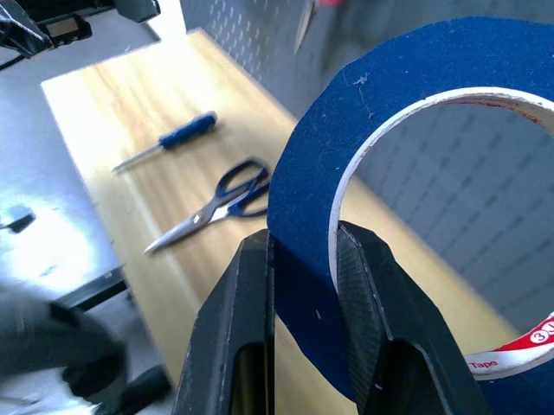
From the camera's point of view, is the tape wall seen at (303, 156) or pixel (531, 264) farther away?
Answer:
pixel (531, 264)
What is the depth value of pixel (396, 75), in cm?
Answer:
9.6 cm
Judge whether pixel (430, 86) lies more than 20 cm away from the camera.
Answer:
no
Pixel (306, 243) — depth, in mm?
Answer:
93 mm
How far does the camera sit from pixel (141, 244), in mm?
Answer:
388 mm
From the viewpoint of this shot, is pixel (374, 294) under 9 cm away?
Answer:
yes
